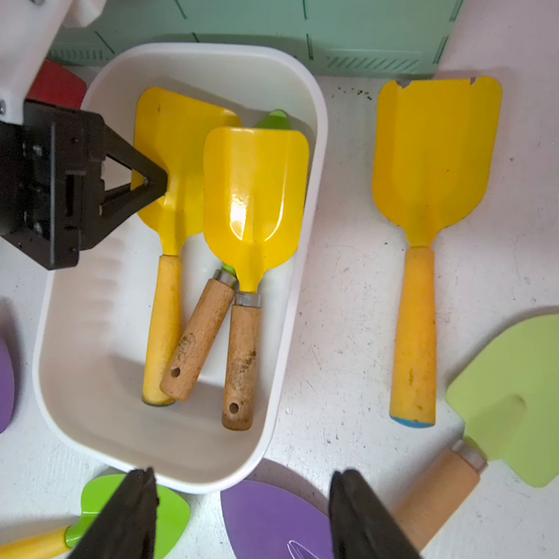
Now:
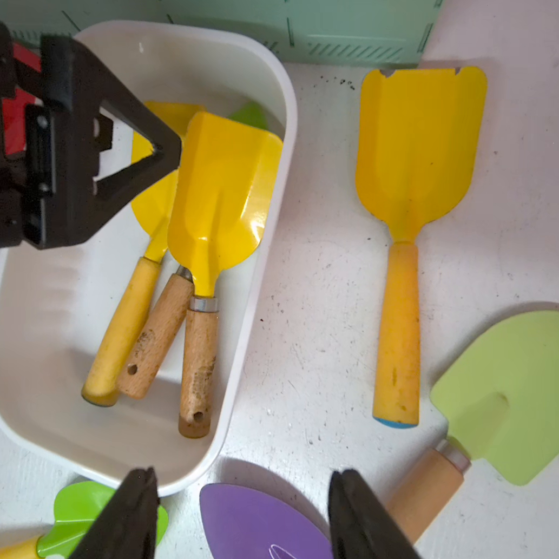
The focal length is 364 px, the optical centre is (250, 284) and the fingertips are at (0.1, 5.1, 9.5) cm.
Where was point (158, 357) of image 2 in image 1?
[200, 359]
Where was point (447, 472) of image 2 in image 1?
[463, 471]
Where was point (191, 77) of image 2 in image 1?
[218, 89]
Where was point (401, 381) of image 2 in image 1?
[418, 381]
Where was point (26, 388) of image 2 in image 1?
[74, 393]
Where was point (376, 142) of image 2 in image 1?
[393, 150]
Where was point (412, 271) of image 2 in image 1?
[428, 274]
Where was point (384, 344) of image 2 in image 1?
[400, 346]
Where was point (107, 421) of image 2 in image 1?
[152, 424]
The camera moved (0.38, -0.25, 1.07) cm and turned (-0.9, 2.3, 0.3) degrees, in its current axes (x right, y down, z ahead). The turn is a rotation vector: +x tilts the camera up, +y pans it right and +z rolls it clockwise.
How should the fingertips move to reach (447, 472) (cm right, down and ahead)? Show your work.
Same point in image 1: (463, 471)
Lens distortion: small
Corrected for the turn = (463, 471) rotated by (0.9, -2.3, -0.3) degrees = (443, 459)
Parallax in y = 459 − 472 = -13 px
Pixels from centre = 459 − 284 = 175 px
Depth = (focal length × move down − pixels from centre × move ahead) / parallax = (364 × (-0.25) − 175 × 1.07) / (-13) = (-91 − 187.25) / (-13) = -278.25 / (-13) = 21.4 cm
Right of the camera ≈ 11.6 cm
Down from the camera ≈ 10.3 cm
From the fingertips = (right, down, depth) − fingertips = (11.6, 10.3, 21.4) − (0.1, 5.1, 9.5) = (11.5, 5.2, 11.9) cm
Is that point where the fingertips would close? no
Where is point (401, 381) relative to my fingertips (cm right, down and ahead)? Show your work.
Same point in image 1: (418, 381)
Lens distortion: small
Corrected for the turn = (418, 381) rotated by (0.9, -2.3, -0.3) degrees = (400, 372)
Parallax in y = 372 − 381 = -9 px, too small to triangulate
Depth ≈ 21.8 cm
Right of the camera ≈ 9.1 cm
Down from the camera ≈ 5.4 cm
From the fingertips = (right, down, depth) − fingertips = (9.1, 5.4, 21.8) − (0.1, 5.1, 9.5) = (9.0, 0.3, 12.3) cm
Is that point where the fingertips would close? no
